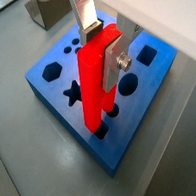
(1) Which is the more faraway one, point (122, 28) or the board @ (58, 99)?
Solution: Comparing the board @ (58, 99) and point (122, 28), the more distant object is the board @ (58, 99).
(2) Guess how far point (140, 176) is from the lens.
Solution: Seen from the camera, point (140, 176) lies at a depth of 22.8cm.
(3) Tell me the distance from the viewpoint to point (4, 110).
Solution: From the viewpoint of this photo, point (4, 110) is 30.0cm away.
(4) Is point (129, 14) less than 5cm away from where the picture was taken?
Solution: No.
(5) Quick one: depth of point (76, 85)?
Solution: The range from the camera to point (76, 85) is 26.6cm.
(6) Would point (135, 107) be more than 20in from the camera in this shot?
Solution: No.
